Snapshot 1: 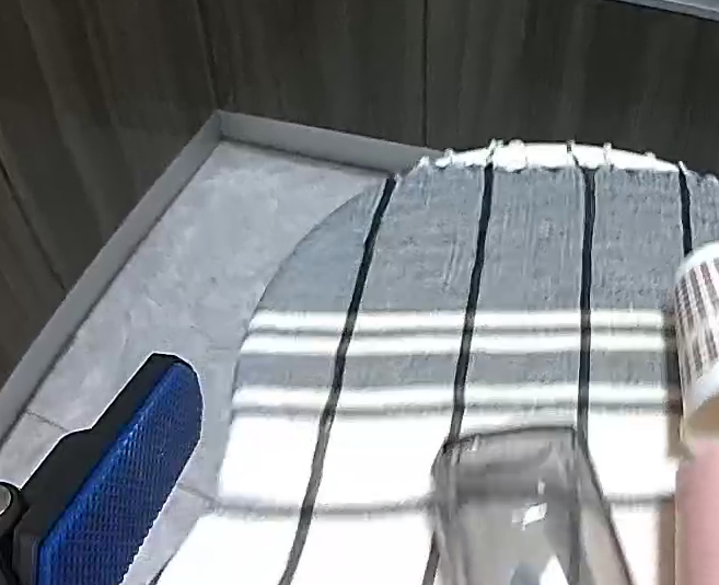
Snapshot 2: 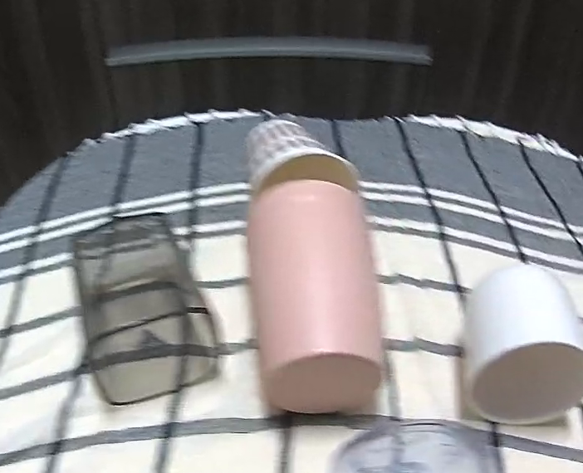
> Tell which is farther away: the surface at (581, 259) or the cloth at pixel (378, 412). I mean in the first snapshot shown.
surface at (581, 259)
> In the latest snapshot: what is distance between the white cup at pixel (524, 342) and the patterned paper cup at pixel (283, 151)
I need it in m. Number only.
0.185
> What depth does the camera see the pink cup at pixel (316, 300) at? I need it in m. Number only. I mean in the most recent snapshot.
0.230
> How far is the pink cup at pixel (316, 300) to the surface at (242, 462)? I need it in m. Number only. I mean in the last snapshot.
0.085
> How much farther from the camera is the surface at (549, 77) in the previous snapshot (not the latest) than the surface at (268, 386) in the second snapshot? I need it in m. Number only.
0.639
